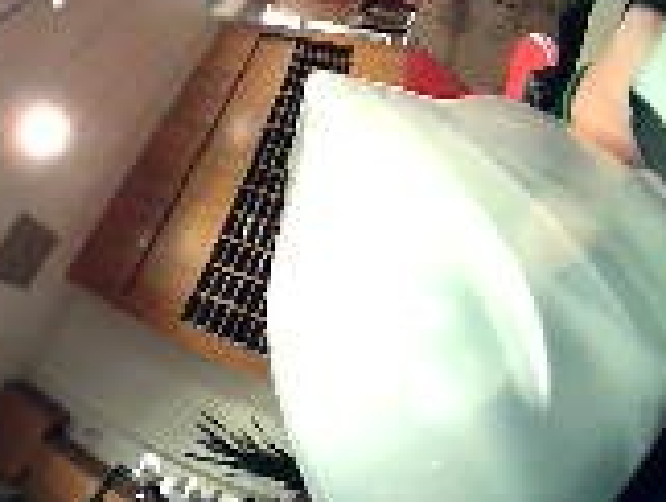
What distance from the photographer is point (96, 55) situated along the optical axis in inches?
63.72

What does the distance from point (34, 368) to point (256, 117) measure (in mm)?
3758

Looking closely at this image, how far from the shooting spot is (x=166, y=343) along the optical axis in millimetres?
2854

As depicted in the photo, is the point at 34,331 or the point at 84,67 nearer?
the point at 84,67

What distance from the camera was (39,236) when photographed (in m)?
1.875

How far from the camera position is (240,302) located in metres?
2.846

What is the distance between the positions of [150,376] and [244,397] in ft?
2.974

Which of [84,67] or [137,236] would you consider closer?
[84,67]

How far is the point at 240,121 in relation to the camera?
3213 millimetres

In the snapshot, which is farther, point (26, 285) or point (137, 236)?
point (137, 236)

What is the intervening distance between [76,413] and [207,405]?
1371mm

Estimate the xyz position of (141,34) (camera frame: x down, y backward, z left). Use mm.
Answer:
(-1883, -2000, 1578)

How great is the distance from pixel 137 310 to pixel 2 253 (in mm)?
1312

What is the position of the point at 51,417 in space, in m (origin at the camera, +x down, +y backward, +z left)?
(1.867, -2.201, 2.322)

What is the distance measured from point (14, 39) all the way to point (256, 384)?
3.371m

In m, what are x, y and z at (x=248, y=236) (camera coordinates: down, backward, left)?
(-0.120, -2.988, 0.770)

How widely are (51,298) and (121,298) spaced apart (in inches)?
29.28

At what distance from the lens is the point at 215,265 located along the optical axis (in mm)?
2868

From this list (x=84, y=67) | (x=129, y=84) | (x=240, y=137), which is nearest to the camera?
(x=84, y=67)

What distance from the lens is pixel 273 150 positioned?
324.1 cm

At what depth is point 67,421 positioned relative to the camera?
2.401 meters

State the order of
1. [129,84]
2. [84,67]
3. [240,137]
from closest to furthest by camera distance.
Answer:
[84,67] → [129,84] → [240,137]

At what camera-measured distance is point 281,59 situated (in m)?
3.531
